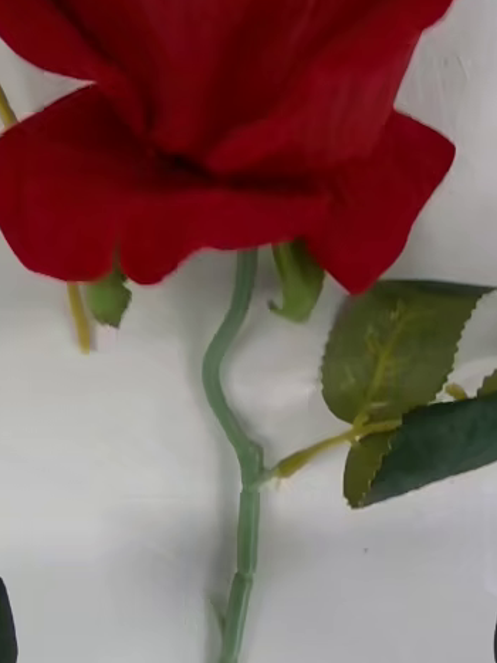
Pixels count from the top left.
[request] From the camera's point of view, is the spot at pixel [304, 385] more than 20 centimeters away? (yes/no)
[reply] no
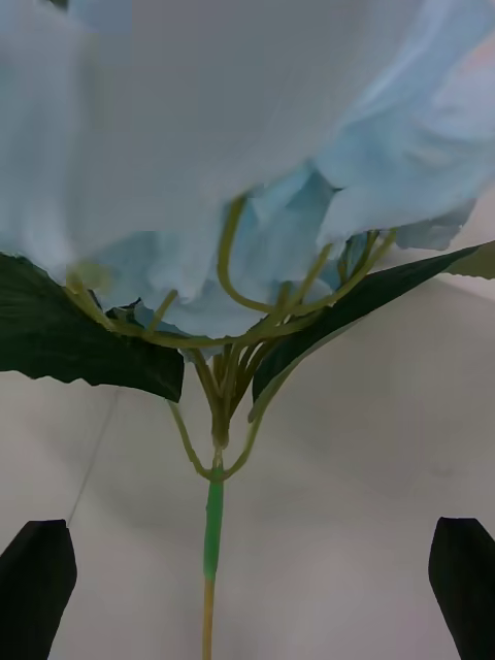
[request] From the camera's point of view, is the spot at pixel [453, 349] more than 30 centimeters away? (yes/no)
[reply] no
